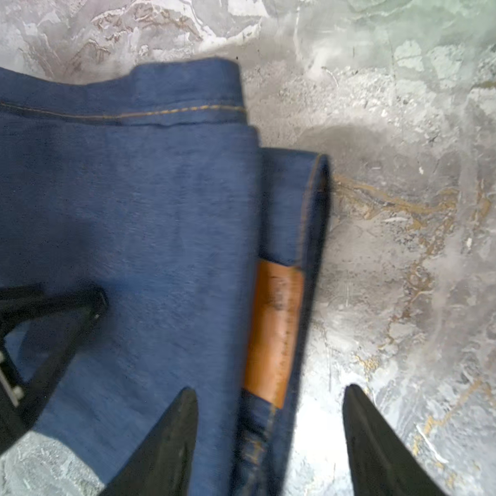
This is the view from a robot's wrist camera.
The gripper-frame move from the fingertips to the stitched hem near (83, 99) is 11.4 cm to the left, 8.4 cm up and 13.3 cm forward.
